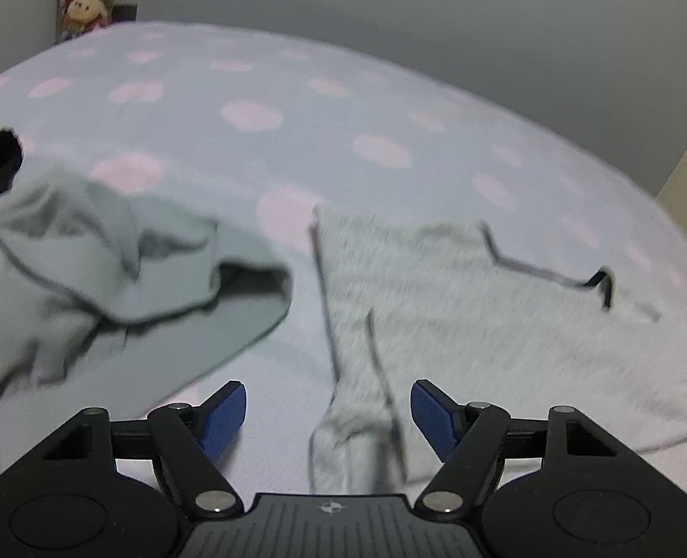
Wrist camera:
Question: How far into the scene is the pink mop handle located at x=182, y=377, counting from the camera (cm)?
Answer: No pink mop handle visible

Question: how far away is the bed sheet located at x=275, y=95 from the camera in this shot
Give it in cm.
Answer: 42.5

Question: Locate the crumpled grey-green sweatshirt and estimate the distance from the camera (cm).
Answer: x=85, y=282, 14.9 cm

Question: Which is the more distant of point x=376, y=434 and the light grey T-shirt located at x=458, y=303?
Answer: light grey T-shirt located at x=458, y=303

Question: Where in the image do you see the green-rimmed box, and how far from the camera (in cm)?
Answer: Not found

